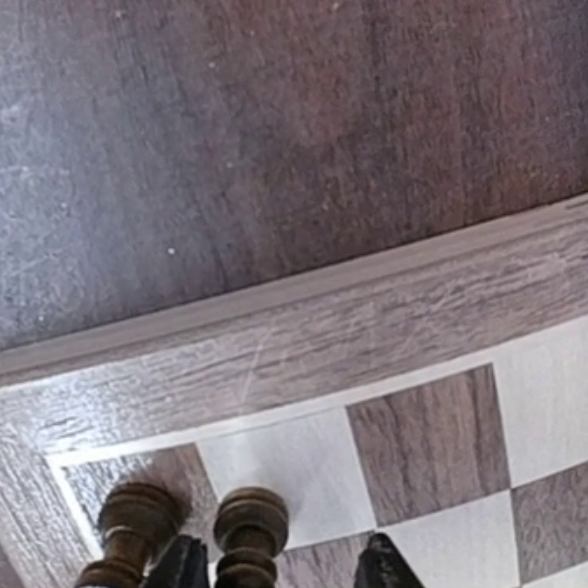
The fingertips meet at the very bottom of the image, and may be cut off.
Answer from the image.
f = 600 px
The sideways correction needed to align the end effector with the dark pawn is 0.6 cm to the left.
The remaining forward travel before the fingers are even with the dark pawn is 0.7 cm.
